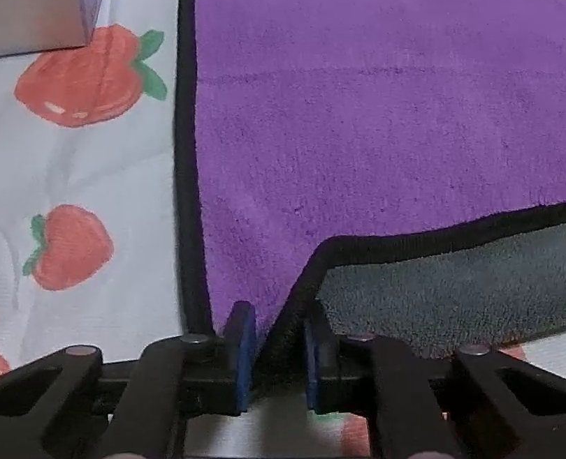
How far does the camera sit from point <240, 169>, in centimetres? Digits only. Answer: 21
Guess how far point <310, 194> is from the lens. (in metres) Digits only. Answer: 0.20
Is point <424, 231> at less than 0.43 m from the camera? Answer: Yes.
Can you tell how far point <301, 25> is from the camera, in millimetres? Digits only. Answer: 266
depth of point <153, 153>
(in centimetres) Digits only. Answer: 21
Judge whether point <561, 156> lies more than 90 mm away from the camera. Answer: Yes.
